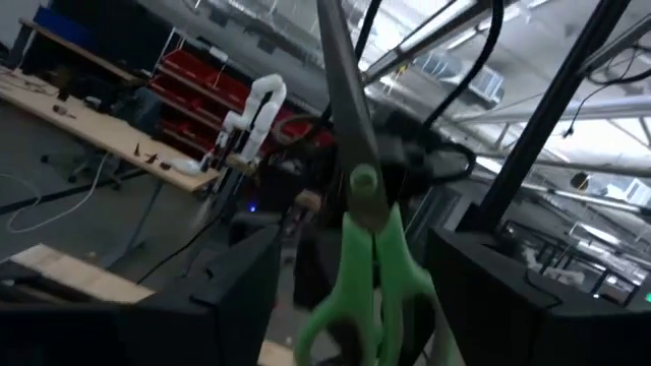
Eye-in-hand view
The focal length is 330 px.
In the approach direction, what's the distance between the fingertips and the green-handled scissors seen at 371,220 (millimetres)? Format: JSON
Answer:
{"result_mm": 21}
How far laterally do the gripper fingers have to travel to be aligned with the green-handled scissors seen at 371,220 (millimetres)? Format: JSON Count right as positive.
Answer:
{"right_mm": 7}
